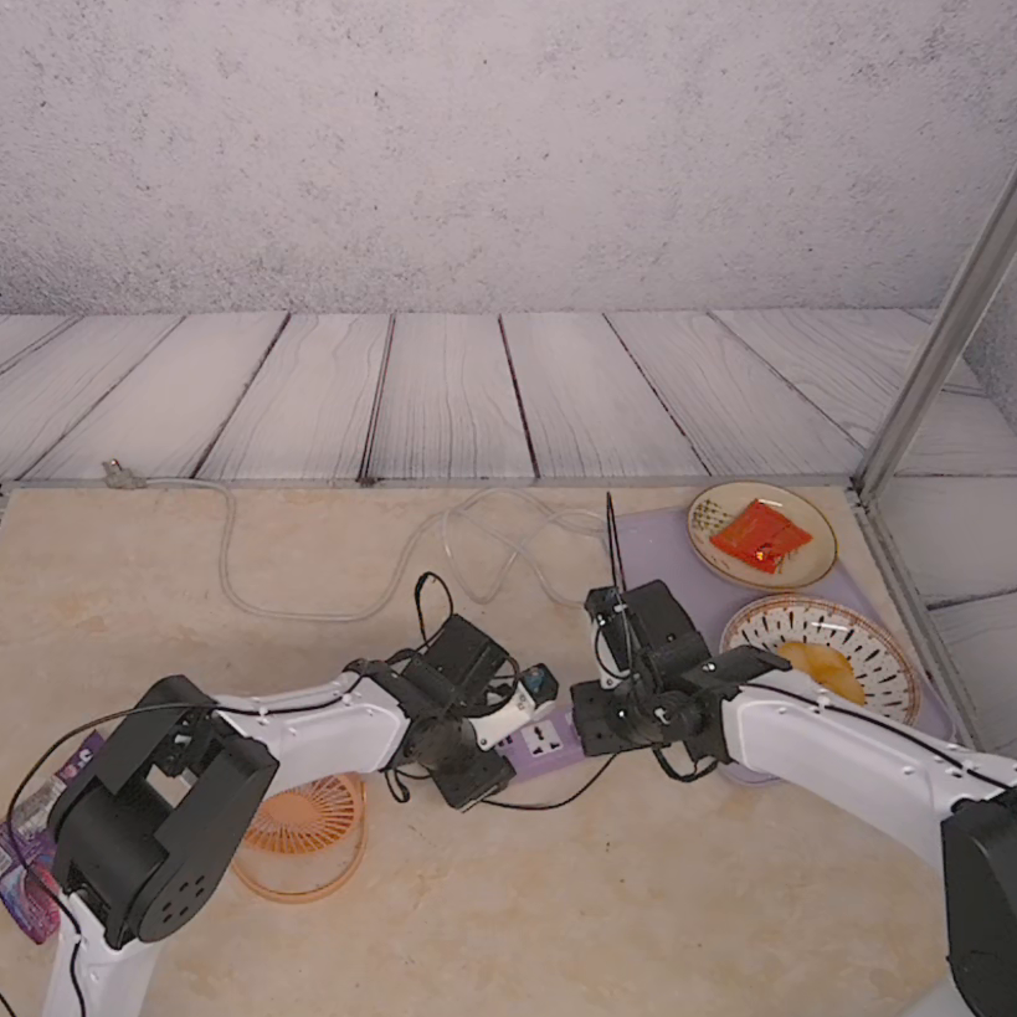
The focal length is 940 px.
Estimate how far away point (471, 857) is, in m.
0.908
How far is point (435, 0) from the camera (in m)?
0.838
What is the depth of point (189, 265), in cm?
103.2
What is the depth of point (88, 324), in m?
1.089
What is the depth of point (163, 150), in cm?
93.8
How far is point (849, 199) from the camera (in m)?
0.973
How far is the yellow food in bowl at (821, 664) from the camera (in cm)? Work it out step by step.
True size ≈ 9.4 cm
Edge pixels: (780, 644), (862, 685)
Apparent size = √((862 - 780)² + (685 - 644)²) = 92 px
Depth = focal length × true size / apparent size = 940 × 9.4 / 92 = 96.0 cm
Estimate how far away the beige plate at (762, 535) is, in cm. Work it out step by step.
True size ≈ 18.0 cm
Edge pixels: (686, 535), (837, 535)
Apparent size = 837 - 686 = 151 px
Depth = focal length × true size / apparent size = 940 × 18.0 / 151 = 112.1 cm
